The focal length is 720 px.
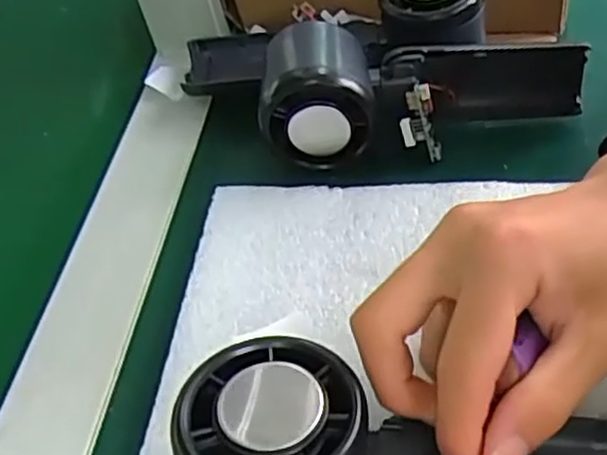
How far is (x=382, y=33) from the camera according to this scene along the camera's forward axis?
394 millimetres

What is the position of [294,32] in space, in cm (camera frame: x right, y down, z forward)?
(-0.2, -9.7, 37.5)

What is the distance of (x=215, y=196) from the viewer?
0.358m

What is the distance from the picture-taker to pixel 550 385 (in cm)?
20.2

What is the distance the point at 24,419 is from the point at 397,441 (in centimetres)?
15.3

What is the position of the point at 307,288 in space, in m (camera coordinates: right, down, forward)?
(0.003, 0.026, 0.314)

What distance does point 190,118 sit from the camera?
0.424 meters

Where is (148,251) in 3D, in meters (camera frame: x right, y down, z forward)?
(-0.070, 0.012, 0.365)

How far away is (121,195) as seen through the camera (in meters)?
0.385

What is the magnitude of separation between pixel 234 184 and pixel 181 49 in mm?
135

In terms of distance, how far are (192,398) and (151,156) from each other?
0.206 meters

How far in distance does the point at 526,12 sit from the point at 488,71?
0.285 feet

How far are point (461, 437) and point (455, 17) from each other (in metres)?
0.233

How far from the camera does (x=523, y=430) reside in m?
0.201

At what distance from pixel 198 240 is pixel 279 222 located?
0.118 ft

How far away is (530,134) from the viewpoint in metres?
0.378

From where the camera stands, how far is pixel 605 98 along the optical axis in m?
0.381

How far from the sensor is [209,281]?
323 mm
